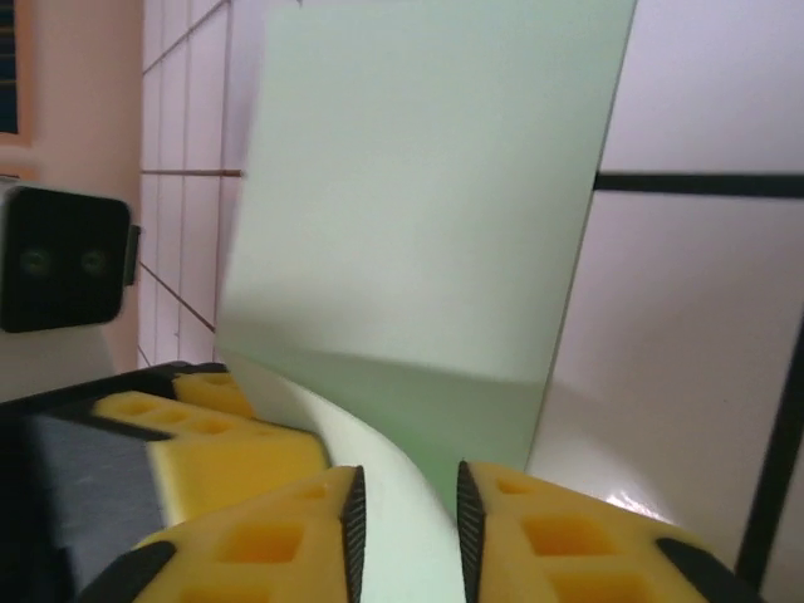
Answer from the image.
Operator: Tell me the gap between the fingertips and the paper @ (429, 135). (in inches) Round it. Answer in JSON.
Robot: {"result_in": 4}
